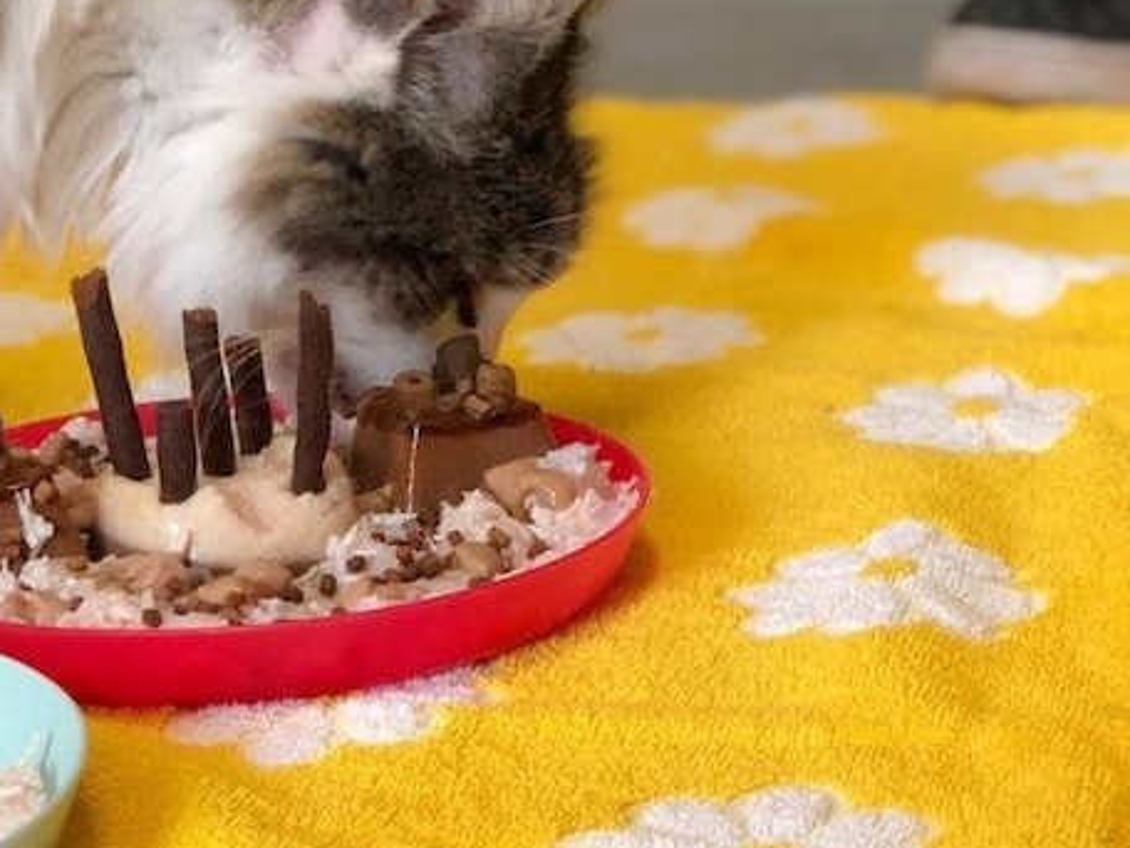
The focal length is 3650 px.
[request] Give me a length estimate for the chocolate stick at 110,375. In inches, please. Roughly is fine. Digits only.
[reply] 2
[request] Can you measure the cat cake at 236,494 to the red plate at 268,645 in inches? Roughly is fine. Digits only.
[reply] 3
